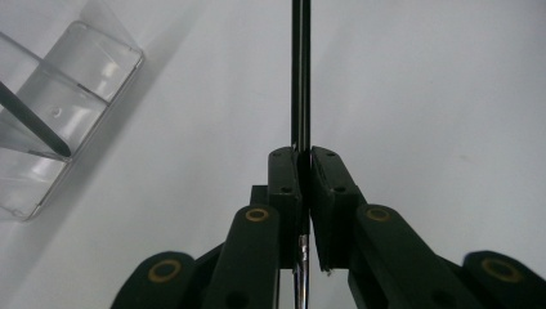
Query: Distance, the point at (304, 37) to the point at (407, 121) in millimeters? Answer in a sentence.
Result: The estimated distance from the point at (407, 121) to the point at (304, 37) is 117 millimetres.
Query: Under 300 millimetres from the camera, the point at (166, 151)? (yes/no)
Result: yes
Query: Which of the two, the point at (461, 37) or the point at (304, 37), is further from the camera? Answer in a sentence.
Result: When the point at (461, 37) and the point at (304, 37) are compared by camera distance, the farther is the point at (461, 37).
Query: Taking 440 millimetres as the threshold, is the point at (407, 121) beyond it from the camera? (yes/no)
Result: no
Query: Now find how far the point at (461, 37) is from the point at (457, 54). Report lengths in millimeters. Answer in a sentence.
Result: The segment joining the point at (457, 54) and the point at (461, 37) has a length of 13 millimetres.
Query: Where along the depth axis is the point at (457, 54), counting from the camera in millimeters? Answer in a sentence.
Result: The point at (457, 54) lies at roughly 188 millimetres from the camera.
Query: The point at (286, 102) to the point at (88, 173), how far in millimeters? Answer in a sentence.
Result: The estimated distance from the point at (88, 173) to the point at (286, 102) is 130 millimetres.
